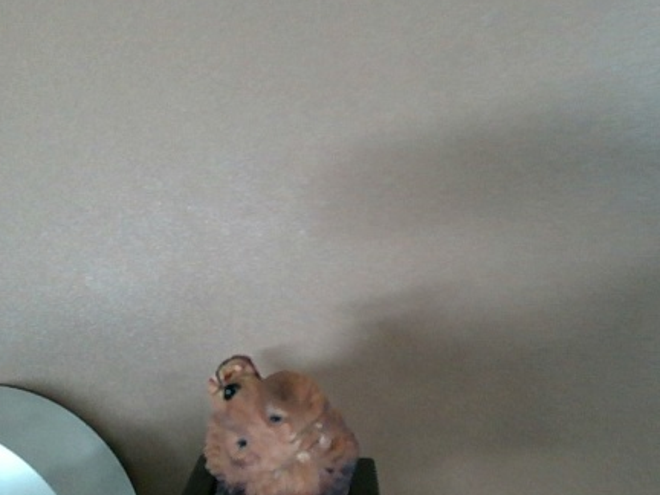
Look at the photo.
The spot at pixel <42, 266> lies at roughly 21.6 cm from the camera.
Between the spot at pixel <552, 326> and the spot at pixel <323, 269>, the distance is 8.0 cm.
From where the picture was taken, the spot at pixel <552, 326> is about 19.9 cm away.
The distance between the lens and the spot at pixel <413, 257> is 20.2 cm.
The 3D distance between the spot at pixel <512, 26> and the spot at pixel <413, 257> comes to 8.0 cm.
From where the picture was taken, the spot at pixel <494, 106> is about 19.6 cm away.
